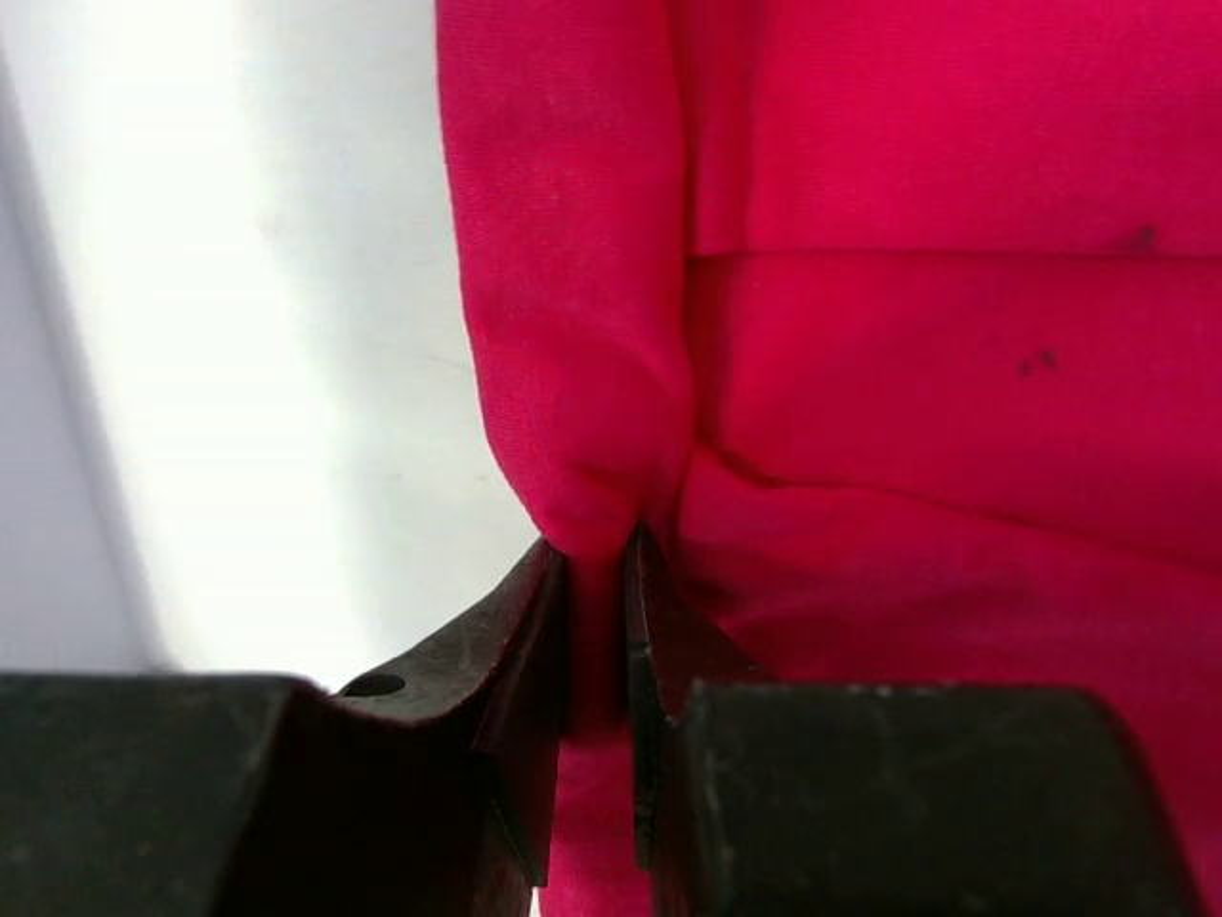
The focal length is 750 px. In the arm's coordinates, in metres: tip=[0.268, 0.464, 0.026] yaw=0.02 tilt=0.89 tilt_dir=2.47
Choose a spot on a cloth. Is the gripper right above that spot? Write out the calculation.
Cloth: pixel (842, 285)
Where the gripper would land: (627, 535)
Gap right in the image: about 0.044 m
Gap up in the image: about 0.054 m
Image right, in the arm's axes = (cos(yaw), sin(yaw)) = (cos(0.02), sin(0.02)) = (1.000, 0.020)
Image up, in the arm's axes = (-sin(yaw), cos(yaw)) = (-0.020, 1.000)
Move = gap right * image right + gap up * image up = 0.044 * (1.000, 0.020) + 0.054 * (-0.020, 1.000) = (0.043, 0.055) m
Goal = tip + move = (0.268, 0.464) + (0.043, 0.055) = (0.311, 0.519) m
Length of the move = sqrt(0.043^2 + 0.055^2) = 0.070 m
Lined up (within 0.02 m)? 0.070 >= 0.02, so no
